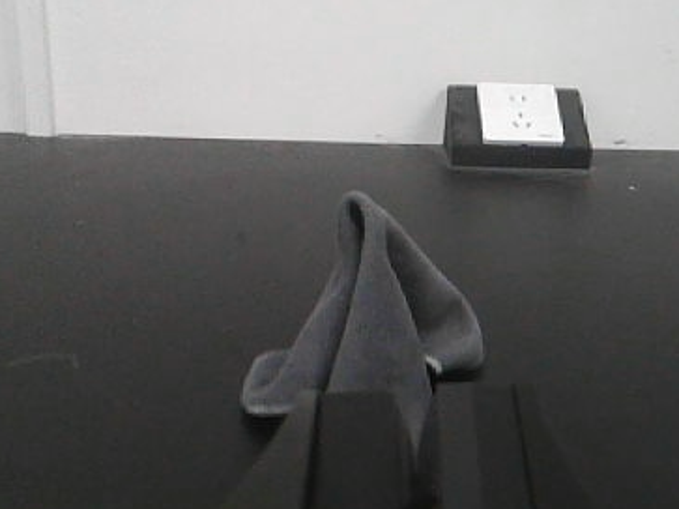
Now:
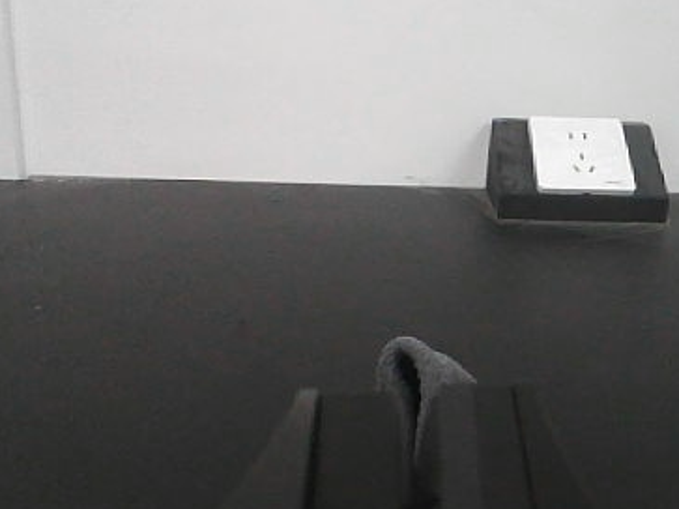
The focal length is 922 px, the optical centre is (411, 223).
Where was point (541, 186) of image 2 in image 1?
[486, 138]
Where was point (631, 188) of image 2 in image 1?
[560, 140]
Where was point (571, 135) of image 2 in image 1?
[512, 98]
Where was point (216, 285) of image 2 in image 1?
[219, 209]
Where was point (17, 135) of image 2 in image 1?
[49, 99]
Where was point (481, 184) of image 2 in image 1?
[439, 140]
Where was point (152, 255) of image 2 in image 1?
[166, 189]
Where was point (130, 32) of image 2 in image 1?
[142, 12]
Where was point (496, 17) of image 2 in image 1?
out of view
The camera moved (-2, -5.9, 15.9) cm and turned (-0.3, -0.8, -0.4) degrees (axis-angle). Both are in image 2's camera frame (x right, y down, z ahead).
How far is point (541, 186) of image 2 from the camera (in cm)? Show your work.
Match in image 1: (486, 138)
Lens distortion: small
Corrected for the turn = (486, 138) rotated by (0.3, 0.8, 0.4) degrees = (500, 134)
Disparity in y = 134 - 186 = -52 px
Pixels from centre = 134 - 223 = -89 px
Depth = (focal length * move down - pixels from centre * move ahead) / disparity = (922 * (-5.9) - (-89) * 15.9) / (-52) = (-5439.8 - (-1415.1)) / (-52) = -4024.7 / (-52) = 77.4 cm
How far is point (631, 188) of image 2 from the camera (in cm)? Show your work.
Match in image 1: (560, 140)
Lens distortion: small
Corrected for the turn = (560, 140) rotated by (0.3, 0.8, 0.4) degrees = (574, 136)
Disparity in x = 574 - 631 = -57 px
Pixels from centre = 574 - 411 = 163 px
Depth = (focal length * move right - pixels from centre * move ahead) / disparity = (922 * (-2) - 163 * 15.9) / (-57) = (-1844 - 2591.7) / (-57) = -4435.7 / (-57) = 77.8 cm
